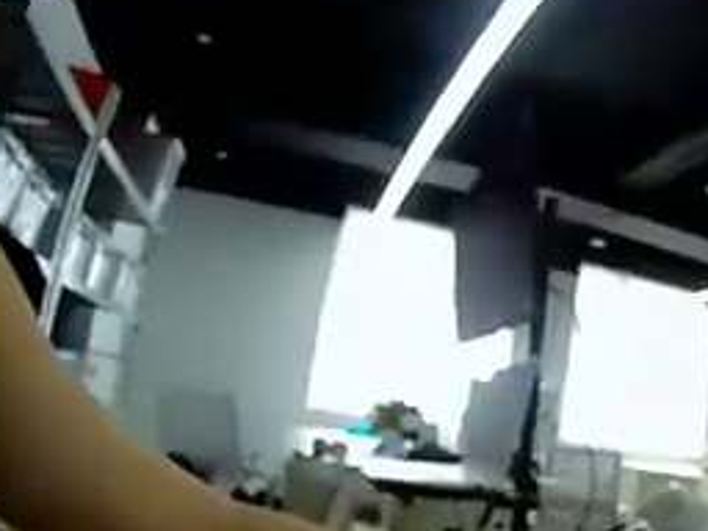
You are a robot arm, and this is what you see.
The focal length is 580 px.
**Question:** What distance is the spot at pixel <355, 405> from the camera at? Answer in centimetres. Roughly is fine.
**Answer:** Roughly 512cm.

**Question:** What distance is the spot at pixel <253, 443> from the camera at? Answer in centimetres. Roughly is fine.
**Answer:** Roughly 495cm.

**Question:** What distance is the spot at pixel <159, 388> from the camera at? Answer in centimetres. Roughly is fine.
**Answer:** Roughly 498cm.

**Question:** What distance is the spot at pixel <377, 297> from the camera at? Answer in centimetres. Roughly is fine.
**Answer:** Roughly 540cm.

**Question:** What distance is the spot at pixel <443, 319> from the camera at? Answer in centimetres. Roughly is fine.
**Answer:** Roughly 537cm.

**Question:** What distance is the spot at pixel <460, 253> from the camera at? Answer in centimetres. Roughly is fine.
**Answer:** Roughly 151cm.

